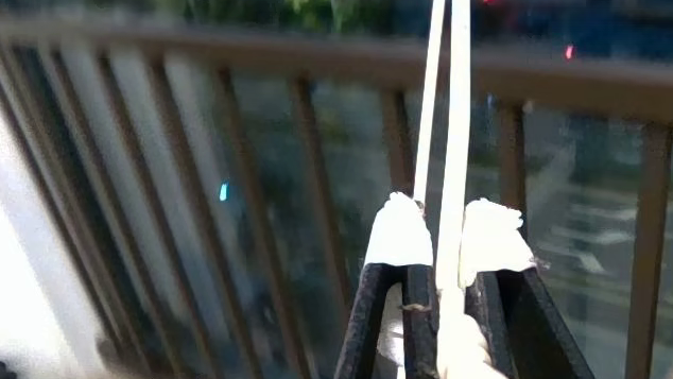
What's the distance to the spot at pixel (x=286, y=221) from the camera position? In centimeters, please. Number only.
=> 90.6
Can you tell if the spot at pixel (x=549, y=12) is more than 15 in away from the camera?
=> yes
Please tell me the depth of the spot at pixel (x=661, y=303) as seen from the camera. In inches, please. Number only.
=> 22.3
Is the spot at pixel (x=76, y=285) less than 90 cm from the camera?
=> no
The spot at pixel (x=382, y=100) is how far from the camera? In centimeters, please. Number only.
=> 67.7
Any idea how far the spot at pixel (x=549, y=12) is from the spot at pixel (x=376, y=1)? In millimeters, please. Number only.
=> 180
